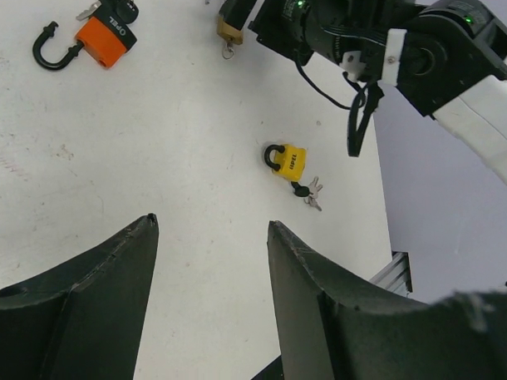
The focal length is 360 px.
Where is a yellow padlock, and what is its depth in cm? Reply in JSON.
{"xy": [287, 165], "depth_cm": 50.2}
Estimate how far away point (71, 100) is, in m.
0.341
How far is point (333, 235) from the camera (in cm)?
61.5
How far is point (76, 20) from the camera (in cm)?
34.3
